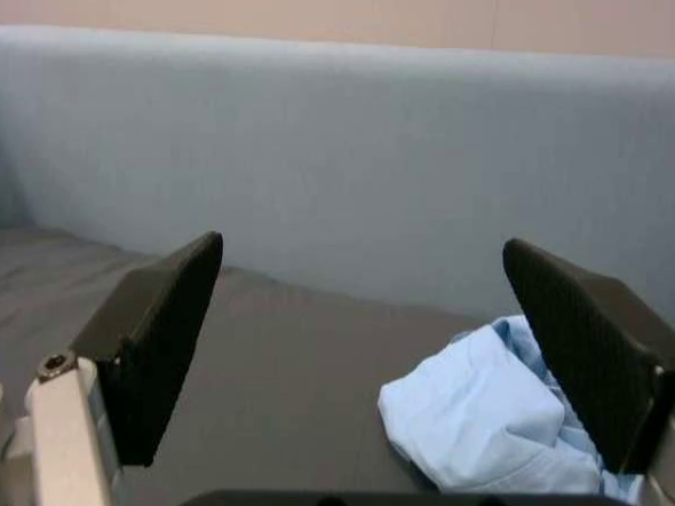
<question>distance camera pixel (624, 413)
Tell me briefly.</question>
<answer>Pixel (624, 413) is at a depth of 84 millimetres.</answer>
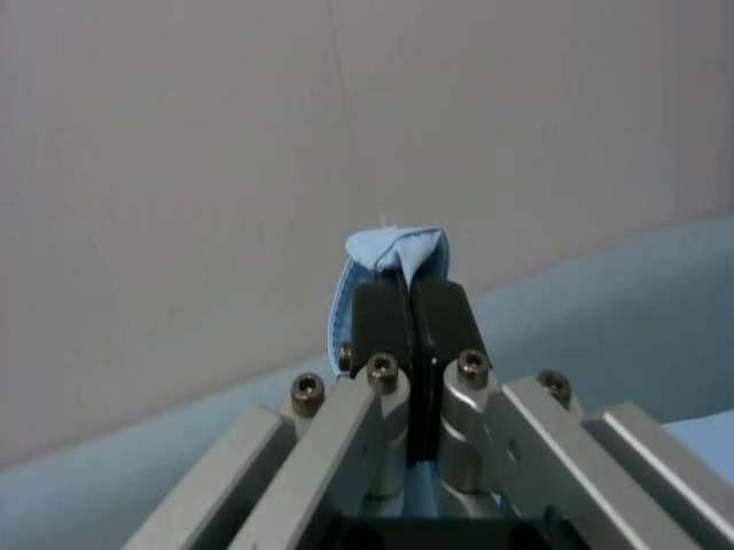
<question>distance camera pixel (169, 274)
Tell me briefly.</question>
<answer>Pixel (169, 274) is at a depth of 526 millimetres.</answer>
